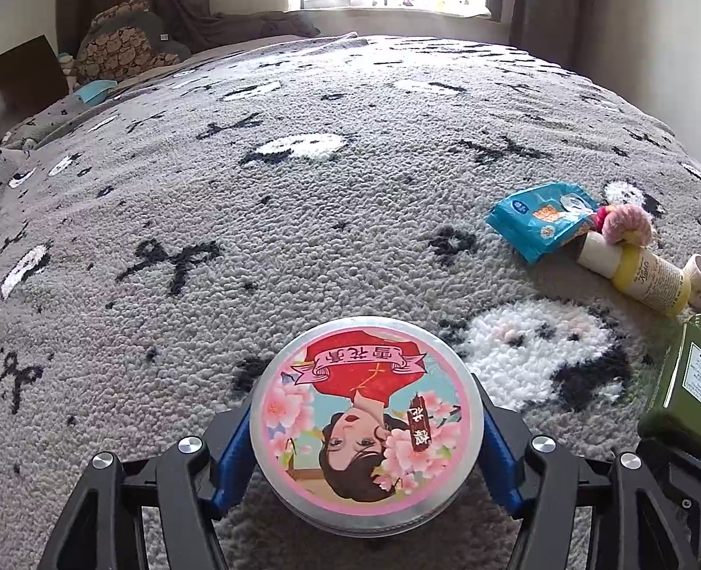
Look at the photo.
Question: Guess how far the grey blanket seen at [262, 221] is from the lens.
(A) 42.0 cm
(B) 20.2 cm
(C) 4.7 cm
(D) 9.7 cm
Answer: (B) 20.2 cm

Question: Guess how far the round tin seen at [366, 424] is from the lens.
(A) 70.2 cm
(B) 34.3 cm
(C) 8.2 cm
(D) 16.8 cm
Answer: (C) 8.2 cm

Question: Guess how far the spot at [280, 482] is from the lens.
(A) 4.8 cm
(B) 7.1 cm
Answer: (B) 7.1 cm

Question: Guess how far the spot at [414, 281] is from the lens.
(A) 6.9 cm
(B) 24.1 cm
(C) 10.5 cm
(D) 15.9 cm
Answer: (D) 15.9 cm

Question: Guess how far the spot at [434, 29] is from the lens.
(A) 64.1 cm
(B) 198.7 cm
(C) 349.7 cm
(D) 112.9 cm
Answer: (D) 112.9 cm

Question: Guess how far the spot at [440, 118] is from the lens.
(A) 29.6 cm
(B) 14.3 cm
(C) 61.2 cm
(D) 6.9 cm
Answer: (A) 29.6 cm

